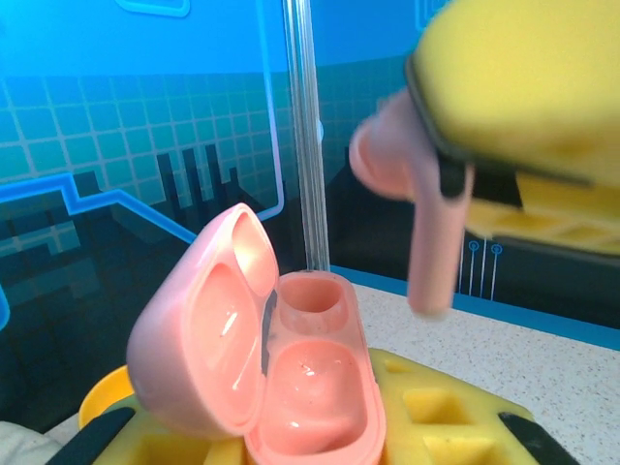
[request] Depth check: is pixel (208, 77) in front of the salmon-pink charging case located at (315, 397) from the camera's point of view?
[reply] no
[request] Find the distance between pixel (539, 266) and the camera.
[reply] Maybe 59.3 cm.
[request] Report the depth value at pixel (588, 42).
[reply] Somewhere near 3.6 cm.
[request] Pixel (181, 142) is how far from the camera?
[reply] Depth: 56.0 cm.
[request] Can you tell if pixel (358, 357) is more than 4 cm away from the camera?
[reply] yes
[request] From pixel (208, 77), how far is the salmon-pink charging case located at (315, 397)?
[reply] Close to 60.5 cm.
